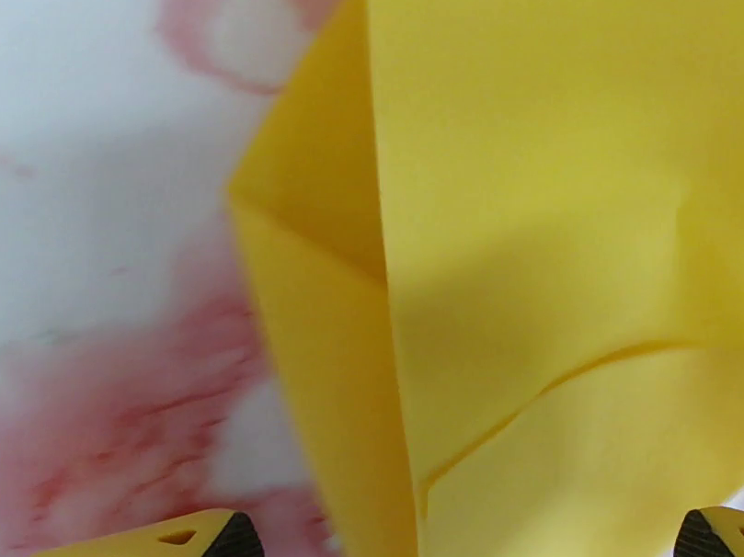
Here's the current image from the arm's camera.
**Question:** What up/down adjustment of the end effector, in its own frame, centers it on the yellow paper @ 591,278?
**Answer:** up: 3.1 cm

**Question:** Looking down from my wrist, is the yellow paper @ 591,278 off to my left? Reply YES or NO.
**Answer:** NO

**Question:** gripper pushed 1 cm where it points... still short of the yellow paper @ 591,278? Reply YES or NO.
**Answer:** YES

